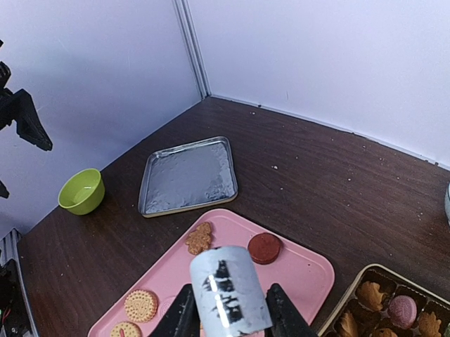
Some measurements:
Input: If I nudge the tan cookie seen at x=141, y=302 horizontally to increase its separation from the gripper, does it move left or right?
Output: Left.
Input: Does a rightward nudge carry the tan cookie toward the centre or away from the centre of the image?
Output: Toward the centre.
